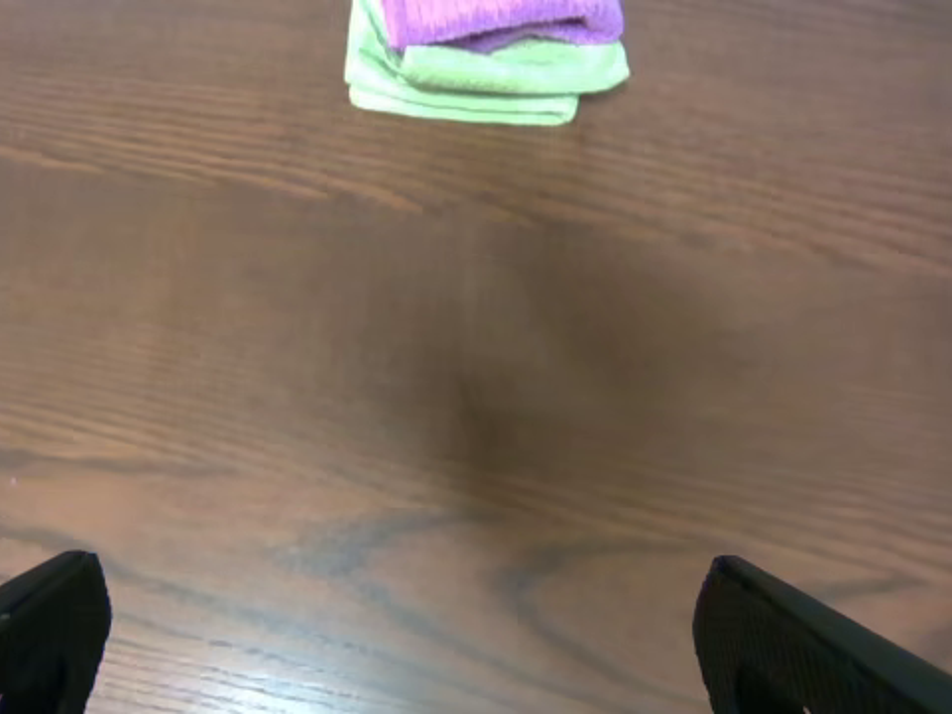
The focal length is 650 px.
Prompt: how far forward along the approach axis is the purple cloth at pixel (467, 30) relative to the finger tips
Answer in cm. Digits only.
Response: 34.8

Prompt: Gripper-to-purple cloth at pixel (467, 30) alignment offset, please. Answer in cm. Digits only. Use signs: + is right and up.
Response: (+4.1, +7.9)

